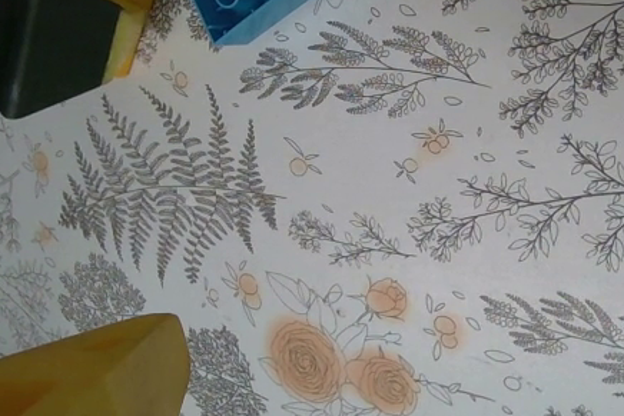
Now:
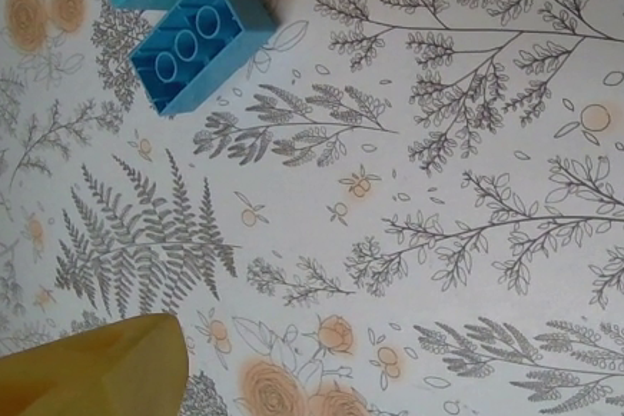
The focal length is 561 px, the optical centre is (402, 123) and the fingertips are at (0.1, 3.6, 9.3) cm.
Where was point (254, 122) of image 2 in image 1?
[317, 63]
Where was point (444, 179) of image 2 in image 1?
[538, 141]
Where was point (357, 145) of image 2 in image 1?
[438, 96]
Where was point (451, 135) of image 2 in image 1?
[553, 94]
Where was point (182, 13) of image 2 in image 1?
out of view
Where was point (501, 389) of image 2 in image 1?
[573, 368]
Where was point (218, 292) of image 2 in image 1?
[252, 244]
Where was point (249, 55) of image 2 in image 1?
out of view
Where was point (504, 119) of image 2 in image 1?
[619, 81]
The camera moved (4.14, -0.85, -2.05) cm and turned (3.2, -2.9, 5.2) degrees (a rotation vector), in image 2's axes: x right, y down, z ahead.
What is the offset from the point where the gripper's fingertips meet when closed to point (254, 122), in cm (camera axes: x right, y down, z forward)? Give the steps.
Same point in image 1: (317, 63)
Lens distortion: small
Without the rotation = (317, 63) rotated by (-3.2, 2.9, -5.2) degrees = (342, 101)
Disparity in x = 342 - 254 = 88 px
Pixels from centre = 342 - 402 = -60 px
Depth = (focal length * move right - pixels from centre * move ahead) / disparity = (561 * 4.14 - (-60) * (-2.05)) / 88 = (2322.54 - 123) / 88 = 2199.54 / 88 = 25.0 cm
Right of the camera = (x - centre x) * depth / focal length = (254 - 402) * 25.0 / 561 = -6.6 cm
Down from the camera = (y - centre y) * depth / focal length = (122 - 123) * 25.0 / 561 = 0.0 cm
From the fingertips = (right, down, depth) - fingertips = (-6.6, 0.0, 25.0) - (0.1, 3.6, 9.3) = (-6.7, -3.6, 15.7) cm
Between the fingers? no
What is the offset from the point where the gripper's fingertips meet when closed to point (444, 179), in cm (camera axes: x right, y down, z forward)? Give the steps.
Same point in image 1: (538, 141)
Lens distortion: small
Without the rotation = (538, 141) rotated by (-3.2, 2.9, -5.2) degrees = (571, 159)
Disparity in x = 571 - 444 = 127 px
Pixels from centre = 571 - 402 = 169 px
Depth = (focal length * move right - pixels from centre * move ahead) / disparity = (561 * 4.14 - 169 * (-2.05)) / 127 = (2322.54 - (-346.45)) / 127 = 2668.99 / 127 = 21.0 cm
Right of the camera = (x - centre x) * depth / focal length = (444 - 402) * 21.0 / 561 = 1.6 cm
Down from the camera = (y - centre y) * depth / focal length = (179 - 123) * 21.0 / 561 = 2.1 cm
From the fingertips = (right, down, depth) - fingertips = (1.6, 2.1, 21.0) - (0.1, 3.6, 9.3) = (1.5, -1.5, 11.7) cm
Between the fingers? no
